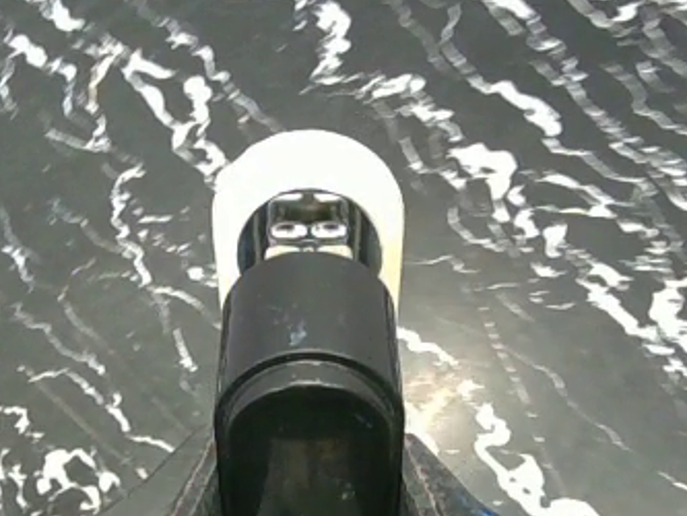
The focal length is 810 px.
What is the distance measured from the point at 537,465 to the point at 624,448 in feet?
0.168

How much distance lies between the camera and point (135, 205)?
50.2 centimetres

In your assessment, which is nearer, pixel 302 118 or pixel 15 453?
pixel 15 453

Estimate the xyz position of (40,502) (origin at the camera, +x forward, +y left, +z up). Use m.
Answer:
(0.420, 0.164, -0.132)

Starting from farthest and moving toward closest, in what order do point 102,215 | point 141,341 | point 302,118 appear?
point 302,118
point 102,215
point 141,341

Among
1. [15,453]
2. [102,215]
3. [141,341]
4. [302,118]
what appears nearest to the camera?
[15,453]

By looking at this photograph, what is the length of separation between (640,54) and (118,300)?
383 millimetres

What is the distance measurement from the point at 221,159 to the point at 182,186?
3.1 centimetres

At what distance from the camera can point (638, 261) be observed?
1.645ft

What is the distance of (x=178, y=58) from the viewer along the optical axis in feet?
1.809

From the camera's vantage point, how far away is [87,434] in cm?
43.8

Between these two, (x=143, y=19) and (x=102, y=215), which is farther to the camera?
(x=143, y=19)

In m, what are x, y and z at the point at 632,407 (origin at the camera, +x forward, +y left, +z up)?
(0.460, -0.166, -0.086)

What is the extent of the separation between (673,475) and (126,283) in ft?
1.089

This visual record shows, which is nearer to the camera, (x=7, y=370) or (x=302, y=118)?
(x=7, y=370)

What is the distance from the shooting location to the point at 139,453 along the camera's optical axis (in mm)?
435

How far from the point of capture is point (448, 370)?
1.524 ft

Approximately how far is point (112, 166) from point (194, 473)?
1.414 feet

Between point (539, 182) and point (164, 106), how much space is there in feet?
0.806

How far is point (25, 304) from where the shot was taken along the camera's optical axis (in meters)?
0.470

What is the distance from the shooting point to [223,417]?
0.117m

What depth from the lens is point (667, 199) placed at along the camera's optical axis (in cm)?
52.1

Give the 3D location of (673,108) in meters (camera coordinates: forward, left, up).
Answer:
(0.552, -0.218, 0.098)
